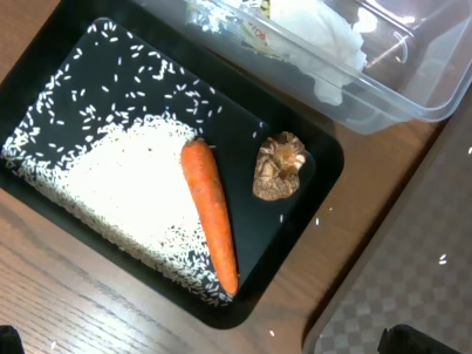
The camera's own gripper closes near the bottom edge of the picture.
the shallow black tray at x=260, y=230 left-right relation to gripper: right
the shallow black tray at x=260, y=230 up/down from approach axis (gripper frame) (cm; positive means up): -9.5
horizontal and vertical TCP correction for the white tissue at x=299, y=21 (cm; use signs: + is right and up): [+8.4, +7.6]
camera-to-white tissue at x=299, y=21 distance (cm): 33.4
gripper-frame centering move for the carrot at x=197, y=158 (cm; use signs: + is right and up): [-0.6, -3.1]
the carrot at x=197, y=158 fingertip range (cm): 24.3
